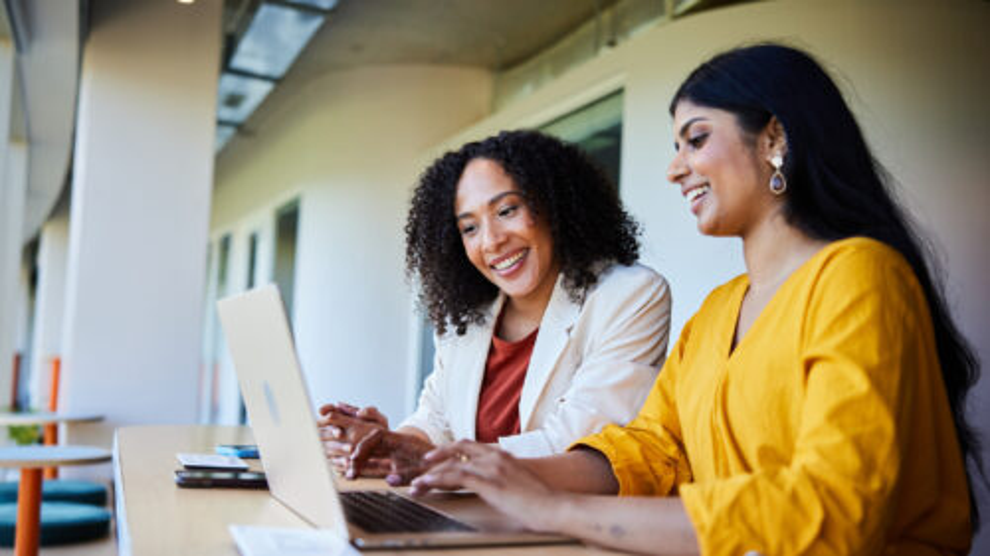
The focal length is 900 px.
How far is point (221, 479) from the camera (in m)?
1.56
